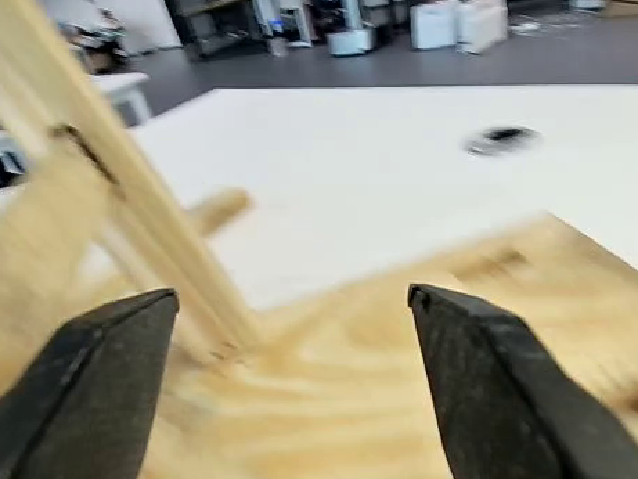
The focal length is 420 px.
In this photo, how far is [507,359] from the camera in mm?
64

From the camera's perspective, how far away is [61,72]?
6.07 inches

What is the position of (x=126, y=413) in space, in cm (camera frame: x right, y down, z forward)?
(-3.4, 3.1, 7.3)

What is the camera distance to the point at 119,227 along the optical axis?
0.182 meters

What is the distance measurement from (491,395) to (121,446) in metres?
0.063

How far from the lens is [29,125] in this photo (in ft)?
0.527

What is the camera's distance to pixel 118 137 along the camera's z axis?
6.64 inches

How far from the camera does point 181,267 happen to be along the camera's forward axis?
198 mm

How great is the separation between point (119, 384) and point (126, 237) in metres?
0.128

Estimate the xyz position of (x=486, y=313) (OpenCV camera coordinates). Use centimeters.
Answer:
(2.9, 1.3, 7.4)

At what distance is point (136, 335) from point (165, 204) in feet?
0.384

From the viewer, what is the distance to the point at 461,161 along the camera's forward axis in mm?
365

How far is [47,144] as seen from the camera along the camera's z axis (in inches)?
6.39

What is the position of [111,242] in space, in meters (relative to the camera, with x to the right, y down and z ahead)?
(-0.093, 0.002, 0.186)

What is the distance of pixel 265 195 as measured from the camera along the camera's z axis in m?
0.405
